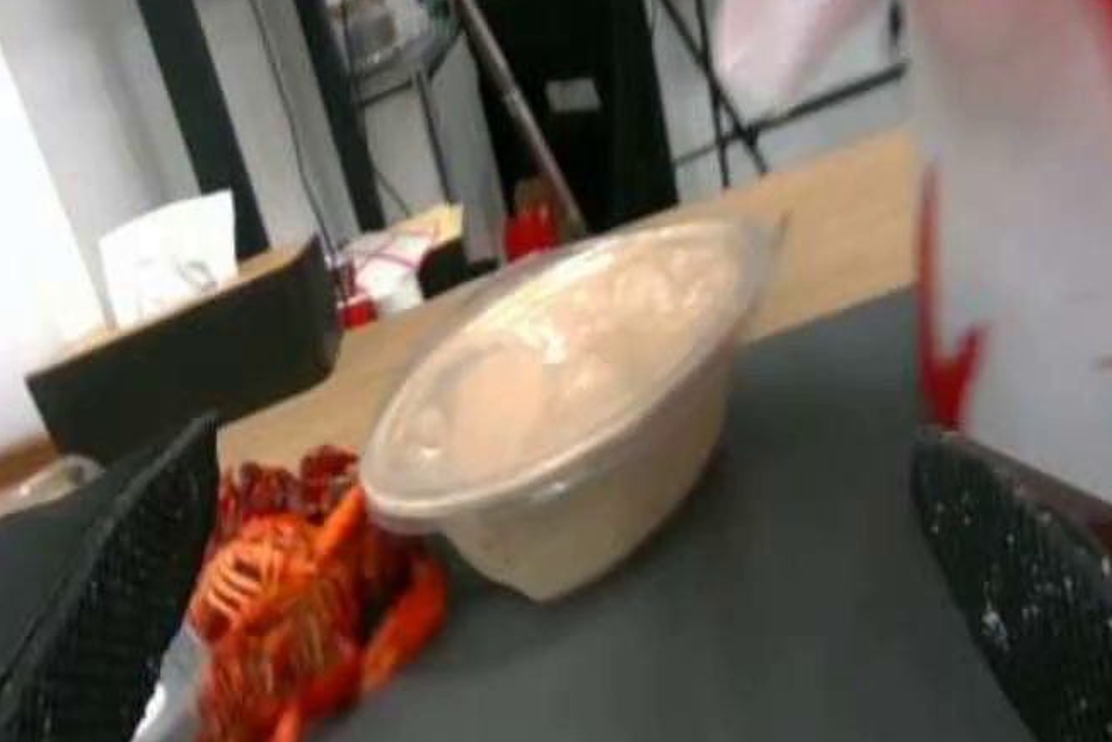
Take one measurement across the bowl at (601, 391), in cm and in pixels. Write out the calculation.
Actual size ~ 13.5 cm
Edges: (459, 322), (714, 446)
Size in the image = sqrt((714 - 459)**2 + (446 - 322)**2) = 284 px
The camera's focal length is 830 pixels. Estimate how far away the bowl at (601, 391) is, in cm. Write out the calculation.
Distance from the camera = focal length * actual size / size in the image = 830 * 13.5 / 284 = 39.5 cm
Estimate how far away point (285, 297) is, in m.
0.652
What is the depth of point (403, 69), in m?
1.769
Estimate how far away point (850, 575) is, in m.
0.308
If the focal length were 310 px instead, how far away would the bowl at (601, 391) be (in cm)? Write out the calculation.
Distance from the camera = focal length * actual size / size in the image = 310 * 13.5 / 284 = 14.7 cm
